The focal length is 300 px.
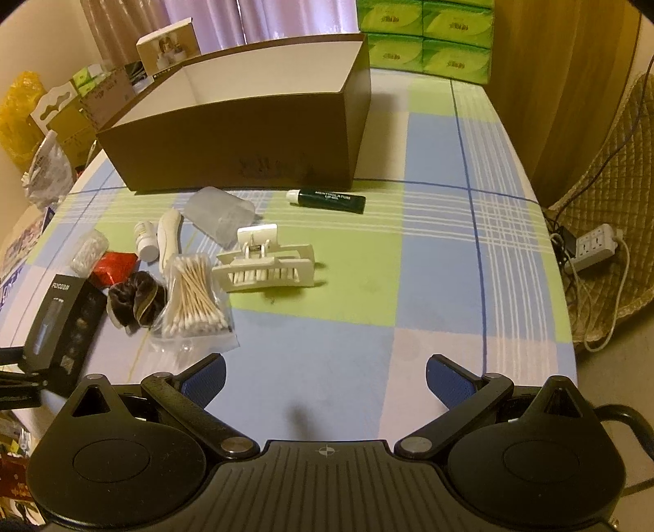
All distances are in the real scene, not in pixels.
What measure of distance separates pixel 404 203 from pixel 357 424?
0.721 ft

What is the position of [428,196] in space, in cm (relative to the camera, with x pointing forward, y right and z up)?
(30.7, 11.1, 9.3)

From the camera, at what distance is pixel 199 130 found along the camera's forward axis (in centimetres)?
27.8

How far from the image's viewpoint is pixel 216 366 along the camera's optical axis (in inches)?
4.48

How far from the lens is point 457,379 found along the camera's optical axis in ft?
0.33

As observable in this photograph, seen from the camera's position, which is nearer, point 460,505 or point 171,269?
point 460,505

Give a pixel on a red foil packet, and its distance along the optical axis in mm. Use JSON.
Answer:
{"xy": [114, 265], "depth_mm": 270}

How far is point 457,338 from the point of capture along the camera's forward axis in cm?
22.4

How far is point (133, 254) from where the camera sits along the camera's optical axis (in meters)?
0.30

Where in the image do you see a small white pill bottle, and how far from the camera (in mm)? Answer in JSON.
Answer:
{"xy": [147, 244], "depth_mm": 293}

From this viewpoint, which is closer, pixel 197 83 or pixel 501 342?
pixel 501 342

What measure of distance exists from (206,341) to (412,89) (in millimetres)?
509

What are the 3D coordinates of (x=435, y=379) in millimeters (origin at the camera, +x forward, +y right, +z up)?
(117, 46, -40)

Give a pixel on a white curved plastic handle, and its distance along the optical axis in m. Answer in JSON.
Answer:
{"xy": [170, 237], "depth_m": 0.308}

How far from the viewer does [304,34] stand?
3.716 ft

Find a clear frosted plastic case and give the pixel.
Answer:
[220,213]

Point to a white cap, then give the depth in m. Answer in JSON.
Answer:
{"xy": [293, 196], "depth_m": 0.315}

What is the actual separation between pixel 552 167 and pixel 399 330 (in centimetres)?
84.6

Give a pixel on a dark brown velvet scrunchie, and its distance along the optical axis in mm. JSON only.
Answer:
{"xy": [134, 305], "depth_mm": 240}

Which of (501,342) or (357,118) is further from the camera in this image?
(357,118)

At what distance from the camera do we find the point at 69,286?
24.2cm

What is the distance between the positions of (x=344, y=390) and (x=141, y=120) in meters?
0.35

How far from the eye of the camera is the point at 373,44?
468mm
